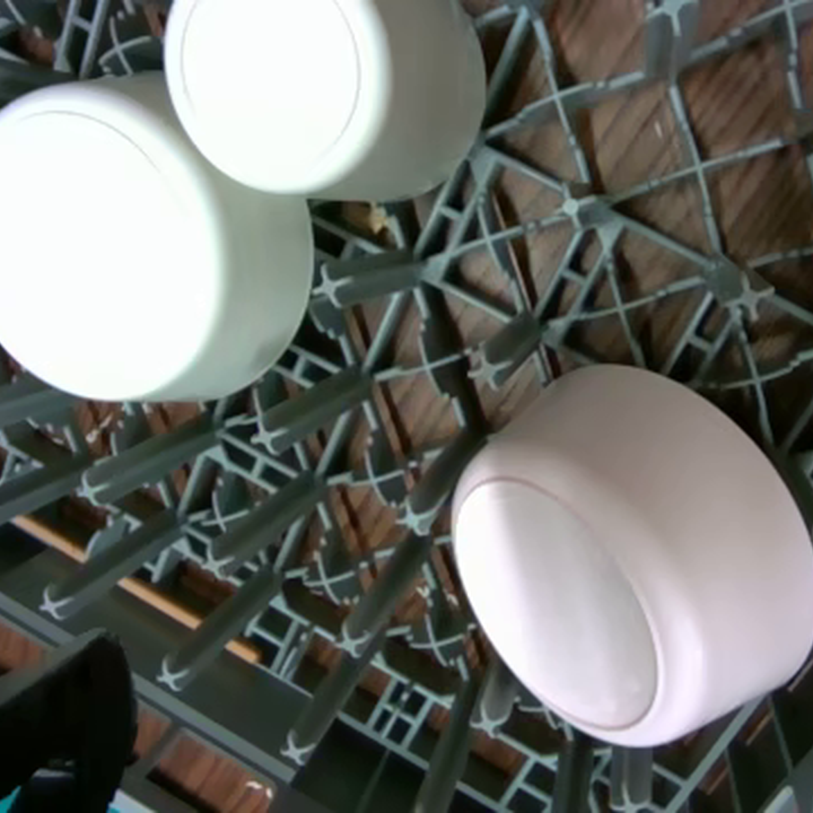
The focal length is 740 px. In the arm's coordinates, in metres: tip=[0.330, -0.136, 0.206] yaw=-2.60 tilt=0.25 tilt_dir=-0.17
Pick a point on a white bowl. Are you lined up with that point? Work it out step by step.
White bowl: pixel (637, 563)
Spot straight below the gripper: (565, 413)
Gap right in the image ≈ 0.023 m
Gap up in the image ≈ -0.028 m
Image right, in the arm's axes = (cos(yaw), sin(yaw)) = (cos(-2.60), sin(-2.60)) = (-0.857, -0.516)
Image up, in the arm's axes = (-sin(yaw), cos(yaw)) = (0.516, -0.857)
Move = gap right * image right + gap up * image up = 0.023 * (-0.857, -0.516) + (-0.028) * (0.516, -0.857) = (-0.034, 0.012) m
Target = tip + move = (0.330, -0.136) + (-0.034, 0.012) = (0.296, -0.124) m
Distance to move = sqrt((-0.034)^2 + 0.012^2) = 0.036 m
Lined up (within 0.02 m)? 0.036 >= 0.02, so no
